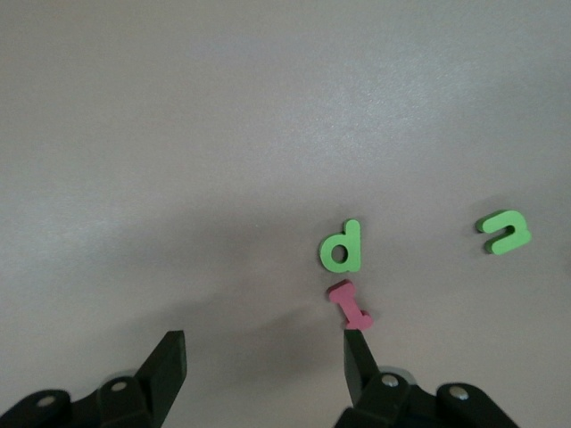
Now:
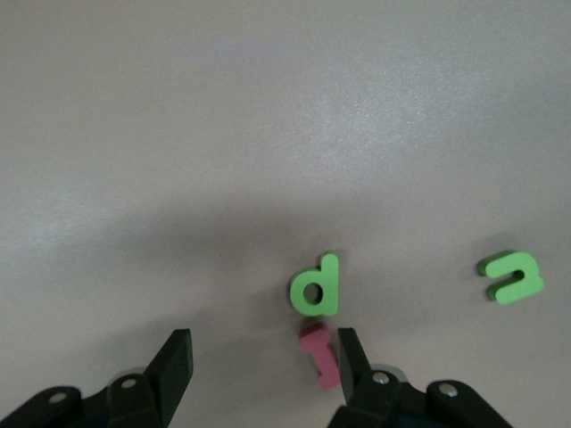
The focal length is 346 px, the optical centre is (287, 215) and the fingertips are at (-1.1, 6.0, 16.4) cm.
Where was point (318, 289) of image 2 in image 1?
[343, 250]
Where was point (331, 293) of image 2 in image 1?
[355, 253]
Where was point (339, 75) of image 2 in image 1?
[353, 69]
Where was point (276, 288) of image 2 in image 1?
[307, 251]
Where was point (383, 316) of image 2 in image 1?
[398, 271]
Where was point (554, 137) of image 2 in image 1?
[535, 113]
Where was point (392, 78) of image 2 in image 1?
[397, 70]
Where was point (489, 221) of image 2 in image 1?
[484, 186]
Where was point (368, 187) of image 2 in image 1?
[382, 163]
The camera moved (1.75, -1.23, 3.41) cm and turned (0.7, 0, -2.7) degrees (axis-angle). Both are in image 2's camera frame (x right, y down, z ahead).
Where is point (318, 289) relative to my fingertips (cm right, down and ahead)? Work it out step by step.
Same point in image 1: (343, 250)
Lens distortion: small
Without the rotation = (343, 250) rotated by (-0.7, 0, 2.7) degrees = (341, 257)
Disparity in y = 257 - 289 = -32 px
Pixels from centre = 257 - 215 = 42 px
Depth = (focal length × move down - pixels from centre × move ahead) / disparity = (346 × (-1.23) - 42 × 3.41) / (-32) = (-425.58 - 143.22) / (-32) = -568.8 / (-32) = 17.8 cm
Right of the camera = (x - centre x) × depth / focal length = (318 - 287) × 17.8 / 346 = 1.6 cm
Down from the camera = (y - centre y) × depth / focal length = (289 - 215) × 17.8 / 346 = 3.8 cm
From the fingertips = (right, down, depth) - fingertips = (1.6, 3.8, 17.8) - (-1.1, 6.0, 16.4) = (2.7, -2.2, 1.4) cm
Would closing now pinch that exact spot? no
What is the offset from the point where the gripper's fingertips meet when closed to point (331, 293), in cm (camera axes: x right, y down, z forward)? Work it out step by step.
Same point in image 1: (355, 253)
Lens distortion: small
Without the rotation = (355, 253) rotated by (-0.7, 0, 2.7) degrees = (353, 260)
Disparity in y = 260 - 293 = -33 px
Pixels from centre = 260 - 215 = 45 px
Depth = (focal length × move down - pixels from centre × move ahead) / disparity = (346 × (-1.23) - 45 × 3.41) / (-33) = (-425.58 - 153.45) / (-33) = -579.03 / (-33) = 17.5 cm
Right of the camera = (x - centre x) × depth / focal length = (331 - 287) × 17.5 / 346 = 2.2 cm
Down from the camera = (y - centre y) × depth / focal length = (293 - 215) × 17.5 / 346 = 3.9 cm
From the fingertips = (right, down, depth) - fingertips = (2.2, 3.9, 17.5) - (-1.1, 6.0, 16.4) = (3.3, -2.1, 1.1) cm
Would closing now pinch that exact spot? no
